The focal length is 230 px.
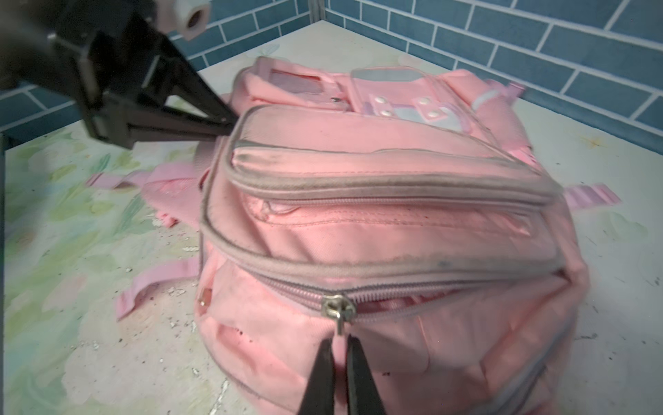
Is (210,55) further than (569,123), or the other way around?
(210,55)

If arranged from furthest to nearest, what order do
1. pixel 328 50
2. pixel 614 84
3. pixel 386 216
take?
pixel 328 50 > pixel 614 84 > pixel 386 216

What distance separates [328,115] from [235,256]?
0.418 feet

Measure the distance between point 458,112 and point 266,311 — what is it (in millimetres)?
286

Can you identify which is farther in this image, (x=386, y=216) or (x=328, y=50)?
(x=328, y=50)

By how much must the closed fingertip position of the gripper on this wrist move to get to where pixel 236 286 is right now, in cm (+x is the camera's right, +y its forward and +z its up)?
(-5.3, 3.0, 1.6)

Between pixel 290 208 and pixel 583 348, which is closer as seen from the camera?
pixel 290 208

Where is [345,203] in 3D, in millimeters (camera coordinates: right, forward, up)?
(5, 127, 7)

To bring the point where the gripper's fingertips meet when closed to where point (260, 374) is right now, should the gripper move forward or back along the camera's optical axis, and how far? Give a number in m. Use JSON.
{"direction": "forward", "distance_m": 0.033}

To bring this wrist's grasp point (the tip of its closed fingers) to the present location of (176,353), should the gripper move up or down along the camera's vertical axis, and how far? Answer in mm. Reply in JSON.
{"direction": "down", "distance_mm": 67}

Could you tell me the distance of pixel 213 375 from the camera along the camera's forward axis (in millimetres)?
203

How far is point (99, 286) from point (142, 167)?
17.8cm

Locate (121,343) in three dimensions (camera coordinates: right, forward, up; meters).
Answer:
(-0.207, 0.222, -0.113)

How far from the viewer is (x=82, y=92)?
0.148m

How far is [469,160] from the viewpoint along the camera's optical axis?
159 millimetres

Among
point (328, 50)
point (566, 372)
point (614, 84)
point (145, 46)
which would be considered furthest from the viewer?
point (328, 50)

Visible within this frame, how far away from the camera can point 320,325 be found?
11.0 cm

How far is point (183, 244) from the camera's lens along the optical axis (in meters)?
0.278

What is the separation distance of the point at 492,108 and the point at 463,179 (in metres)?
0.206

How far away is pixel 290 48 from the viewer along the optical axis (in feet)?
1.834

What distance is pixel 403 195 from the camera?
0.421 feet

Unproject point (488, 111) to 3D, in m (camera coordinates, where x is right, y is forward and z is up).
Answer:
(0.179, 0.277, 0.118)

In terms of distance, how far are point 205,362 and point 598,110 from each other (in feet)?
1.991

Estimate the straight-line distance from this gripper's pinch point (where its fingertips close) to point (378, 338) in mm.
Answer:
28

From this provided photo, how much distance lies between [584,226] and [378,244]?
0.960 feet

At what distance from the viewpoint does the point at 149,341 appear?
8.74 inches

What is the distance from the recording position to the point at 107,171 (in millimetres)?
356
